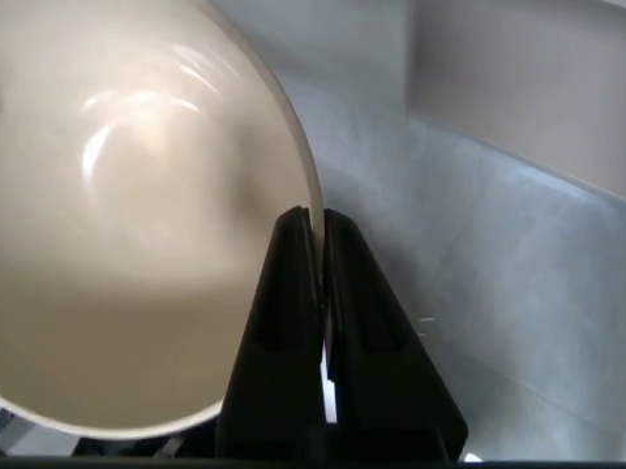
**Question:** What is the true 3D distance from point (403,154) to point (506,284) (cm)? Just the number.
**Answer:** 22.4

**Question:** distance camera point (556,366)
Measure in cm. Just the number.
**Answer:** 57.8

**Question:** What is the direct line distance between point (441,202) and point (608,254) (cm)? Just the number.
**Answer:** 21.1

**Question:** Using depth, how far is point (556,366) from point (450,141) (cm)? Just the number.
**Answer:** 32.9

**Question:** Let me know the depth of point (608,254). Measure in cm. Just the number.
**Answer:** 56.5

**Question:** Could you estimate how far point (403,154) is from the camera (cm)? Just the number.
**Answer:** 61.7

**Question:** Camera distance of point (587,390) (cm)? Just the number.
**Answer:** 57.1

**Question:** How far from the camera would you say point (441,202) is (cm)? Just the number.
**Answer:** 60.7

